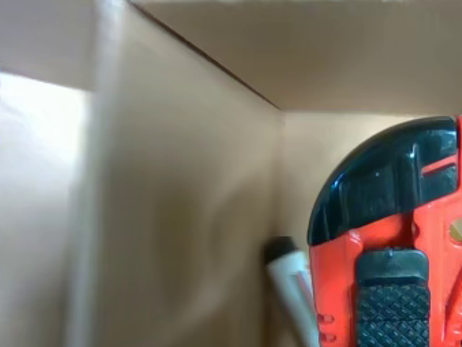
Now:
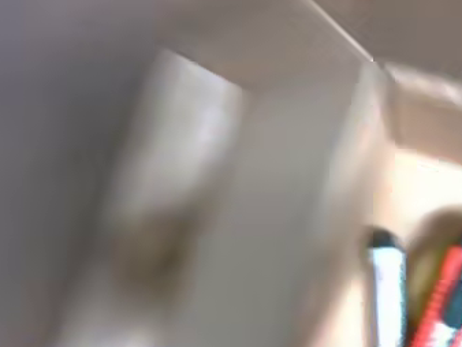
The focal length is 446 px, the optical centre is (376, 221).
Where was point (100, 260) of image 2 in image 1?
out of view
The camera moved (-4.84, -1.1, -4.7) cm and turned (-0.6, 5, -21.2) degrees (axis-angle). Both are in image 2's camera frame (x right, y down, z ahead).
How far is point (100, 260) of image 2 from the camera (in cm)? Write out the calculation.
Same point in image 1: out of view, so can't triangulate
Estimated depth ≈ 25.3 cm
